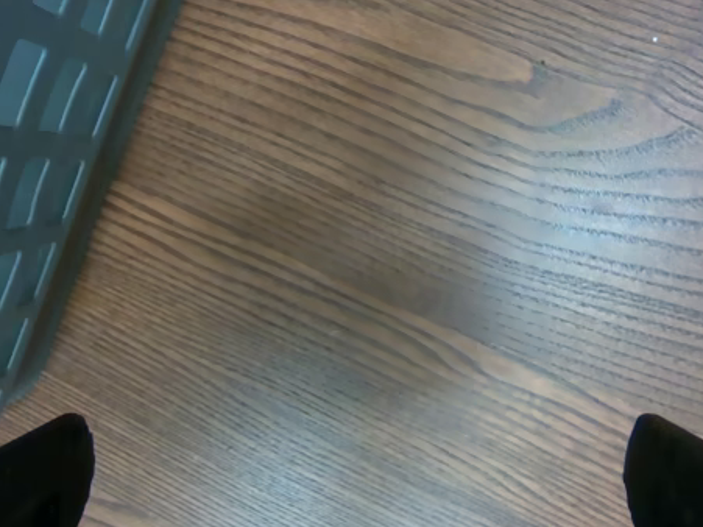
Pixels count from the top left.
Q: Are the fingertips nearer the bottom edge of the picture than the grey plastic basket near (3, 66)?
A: yes
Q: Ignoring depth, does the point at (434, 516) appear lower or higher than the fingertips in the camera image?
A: lower
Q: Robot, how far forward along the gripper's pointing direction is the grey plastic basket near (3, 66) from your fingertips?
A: 3 inches
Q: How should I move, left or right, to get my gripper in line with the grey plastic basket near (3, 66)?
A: left
